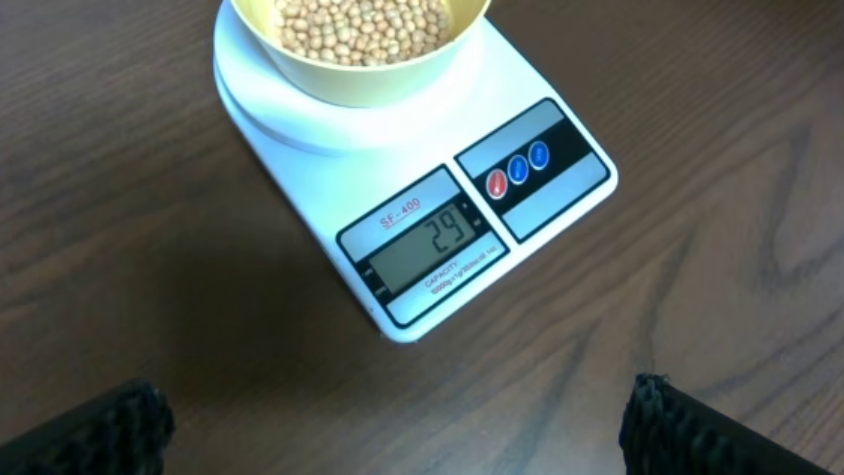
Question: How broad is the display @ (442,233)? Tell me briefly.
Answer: Approximately 0.021 m.

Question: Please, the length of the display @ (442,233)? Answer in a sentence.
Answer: I'd put the display @ (442,233) at 0.051 m.

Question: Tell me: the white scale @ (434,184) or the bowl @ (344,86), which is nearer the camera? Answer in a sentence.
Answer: The bowl is nearer.

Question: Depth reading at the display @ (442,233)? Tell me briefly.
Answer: Somewhere near 0.239 m.

